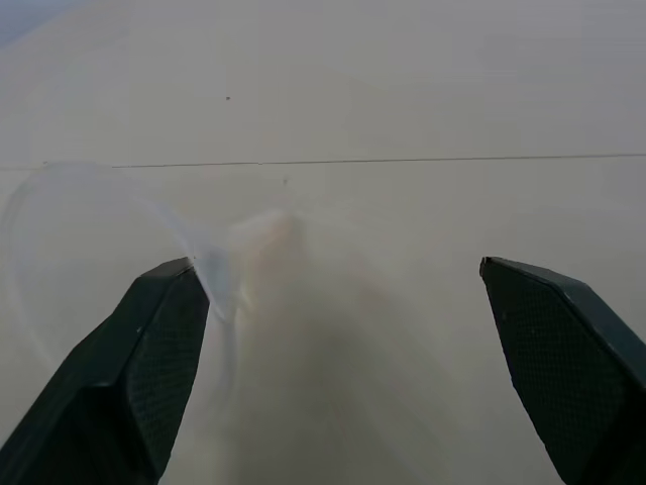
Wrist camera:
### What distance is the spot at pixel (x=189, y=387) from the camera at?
8 centimeters

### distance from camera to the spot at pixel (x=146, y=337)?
6 centimeters

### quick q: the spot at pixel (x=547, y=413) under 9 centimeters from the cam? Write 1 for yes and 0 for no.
1

